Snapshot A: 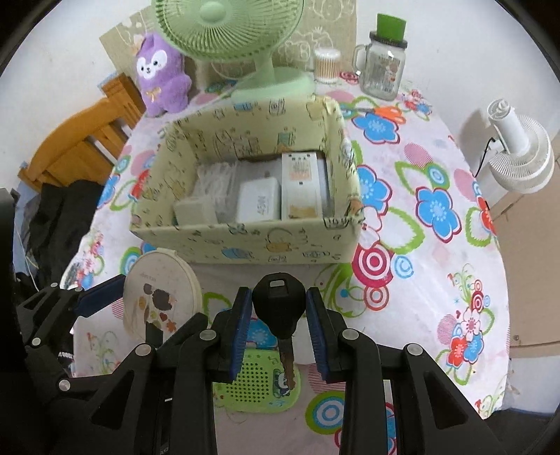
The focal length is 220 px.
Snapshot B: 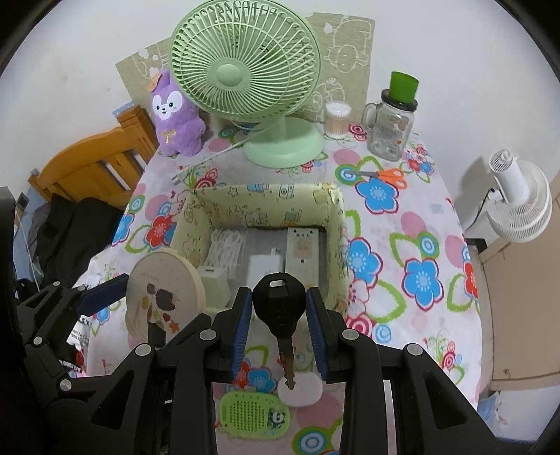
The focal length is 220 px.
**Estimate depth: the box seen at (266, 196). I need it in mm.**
In this image, the depth of the box seen at (266, 196) is roughly 266 mm.

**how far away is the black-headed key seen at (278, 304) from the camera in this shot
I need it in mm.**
The depth at the black-headed key seen at (278, 304) is 118 mm.

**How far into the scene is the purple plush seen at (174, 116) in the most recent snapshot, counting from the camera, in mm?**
The estimated depth of the purple plush seen at (174, 116) in the most recent snapshot from the camera is 377 mm.

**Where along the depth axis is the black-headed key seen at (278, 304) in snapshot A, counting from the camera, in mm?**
The picture puts the black-headed key seen at (278, 304) in snapshot A at a depth of 118 mm.

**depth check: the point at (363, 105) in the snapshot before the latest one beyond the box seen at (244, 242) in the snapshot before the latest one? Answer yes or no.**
yes

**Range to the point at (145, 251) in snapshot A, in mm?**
The distance between the lens and the point at (145, 251) in snapshot A is 267 mm.

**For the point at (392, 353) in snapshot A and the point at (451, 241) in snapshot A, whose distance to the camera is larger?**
Ranking the point at (392, 353) in snapshot A and the point at (451, 241) in snapshot A by depth, the farther comes out as the point at (451, 241) in snapshot A.

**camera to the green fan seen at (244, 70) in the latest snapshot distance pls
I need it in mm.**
Along the camera's viewing axis, the green fan seen at (244, 70) in the latest snapshot is 201 mm out.

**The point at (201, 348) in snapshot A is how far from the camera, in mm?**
The distance from the camera to the point at (201, 348) in snapshot A comes out to 68 mm.

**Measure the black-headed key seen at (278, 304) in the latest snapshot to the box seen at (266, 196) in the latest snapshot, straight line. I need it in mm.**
Measured point to point, the black-headed key seen at (278, 304) in the latest snapshot and the box seen at (266, 196) in the latest snapshot are 174 mm apart.

